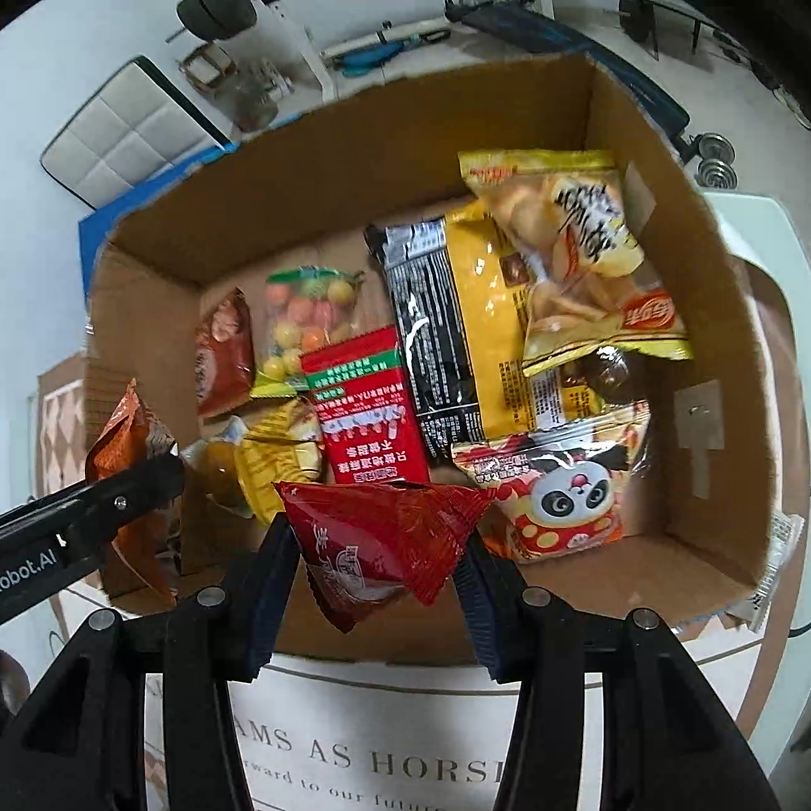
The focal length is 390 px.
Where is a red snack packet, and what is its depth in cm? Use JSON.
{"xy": [359, 392], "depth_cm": 21.4}
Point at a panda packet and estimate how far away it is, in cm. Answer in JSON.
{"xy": [560, 483], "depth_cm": 14.2}
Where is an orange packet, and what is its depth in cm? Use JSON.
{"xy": [141, 541], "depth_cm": 16.5}
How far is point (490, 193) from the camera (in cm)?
15.5
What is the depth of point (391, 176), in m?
0.206
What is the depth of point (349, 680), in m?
0.240
